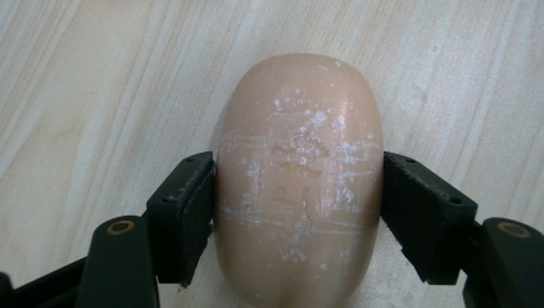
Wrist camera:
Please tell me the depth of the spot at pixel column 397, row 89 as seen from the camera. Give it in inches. I'd estimate 4.5 inches.
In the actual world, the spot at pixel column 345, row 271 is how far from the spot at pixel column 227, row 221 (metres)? Roughly 0.037 metres in a straight line.
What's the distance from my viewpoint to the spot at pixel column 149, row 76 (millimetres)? The camera is 122 millimetres from the spot at pixel column 149, row 76.
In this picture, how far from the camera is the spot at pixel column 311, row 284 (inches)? It's roughly 3.0 inches from the lens.
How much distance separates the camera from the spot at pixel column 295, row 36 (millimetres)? The depth is 119 millimetres.
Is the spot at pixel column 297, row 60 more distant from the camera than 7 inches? No.
